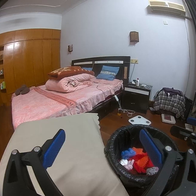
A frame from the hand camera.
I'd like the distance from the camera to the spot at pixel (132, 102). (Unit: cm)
Approx. 160.3 cm
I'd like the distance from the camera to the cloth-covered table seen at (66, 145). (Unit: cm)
Approx. 36.7 cm
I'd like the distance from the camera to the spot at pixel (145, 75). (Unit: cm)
Approx. 165.4 cm
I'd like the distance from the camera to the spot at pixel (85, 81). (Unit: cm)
Approx. 155.5 cm
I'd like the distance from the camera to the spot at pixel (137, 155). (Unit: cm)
Approx. 36.6 cm
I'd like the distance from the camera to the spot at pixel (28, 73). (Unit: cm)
Approx. 239.3 cm
